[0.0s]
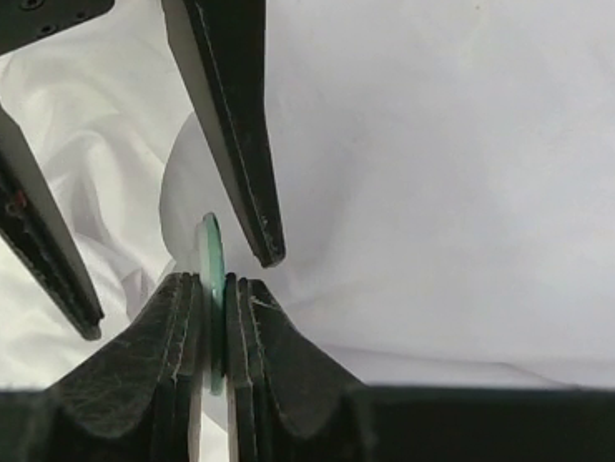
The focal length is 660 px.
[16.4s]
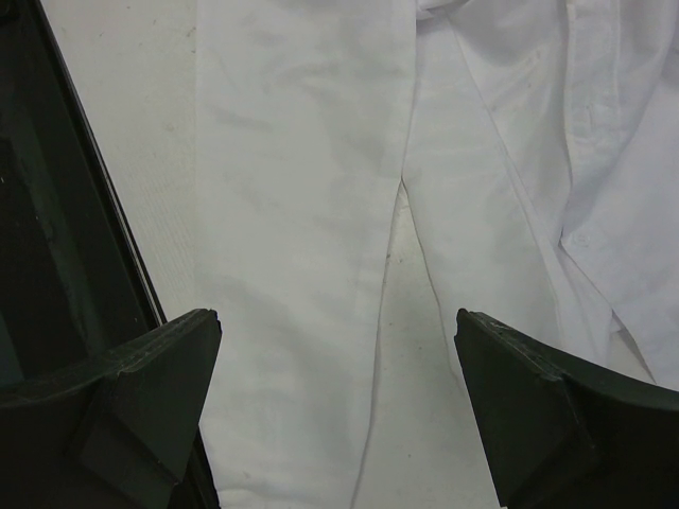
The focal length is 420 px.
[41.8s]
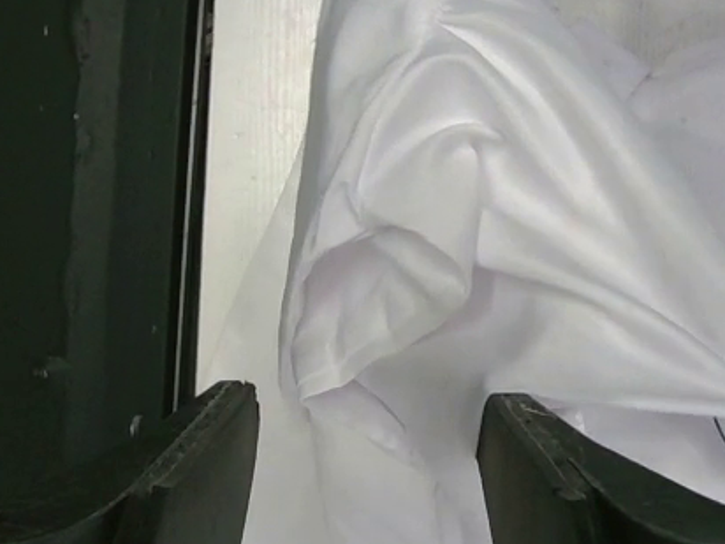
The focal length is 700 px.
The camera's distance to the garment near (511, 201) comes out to 7in.
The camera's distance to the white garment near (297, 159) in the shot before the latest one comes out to 13in.
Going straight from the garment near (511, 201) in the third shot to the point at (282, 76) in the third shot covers 9in.
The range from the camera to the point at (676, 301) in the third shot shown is 6in.
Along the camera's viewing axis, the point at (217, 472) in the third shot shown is 5in out.
